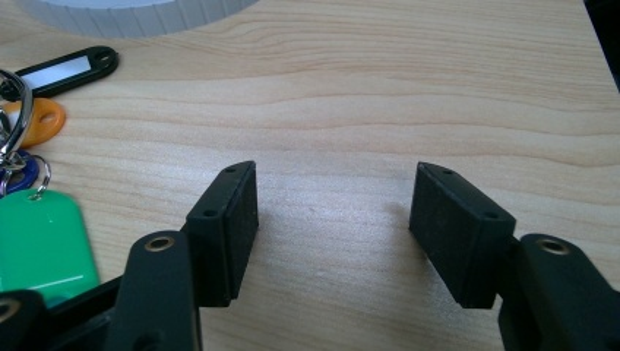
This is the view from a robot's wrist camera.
Query: Tell me how far into the scene the green tag at (40, 239) sits, measured from the camera. [millimetres] Tell me briefly.
Result: Maybe 96 millimetres.
Query: At what distance from the camera does the black tag at (65, 69) appear? [millimetres] Answer in a sentence.
Result: That's 138 millimetres.
Query: If I'm looking through this camera, how far away is the orange tag at (35, 120)? [millimetres] Tell me briefly.
Result: Close to 123 millimetres.
Query: Find the distance between the black tag at (65, 69) and the orange tag at (35, 120). [millimetres] Answer in a sentence.
Result: I'd say 29 millimetres.
Query: Kindly provide the distance between the surface at (468, 313) and the green tag at (40, 239). [millimetres] Tell me briefly.
Result: Close to 133 millimetres.
Query: Judging from the image, how far is the surface at (481, 165) from the surface at (59, 141)? [millimetres] Tell me briefly.
Result: Just about 165 millimetres.
Query: Is the surface at (468, 313) in excess of 60 millimetres from the lens?
Result: Yes
